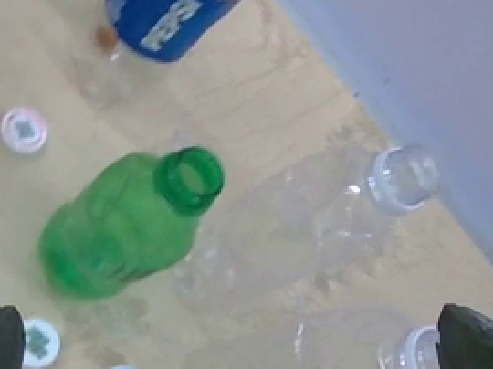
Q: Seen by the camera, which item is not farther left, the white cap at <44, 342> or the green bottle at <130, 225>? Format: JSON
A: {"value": "the green bottle"}
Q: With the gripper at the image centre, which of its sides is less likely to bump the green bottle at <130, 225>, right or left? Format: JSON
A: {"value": "right"}
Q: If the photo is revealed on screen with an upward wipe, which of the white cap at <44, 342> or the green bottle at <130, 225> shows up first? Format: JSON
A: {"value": "the white cap"}
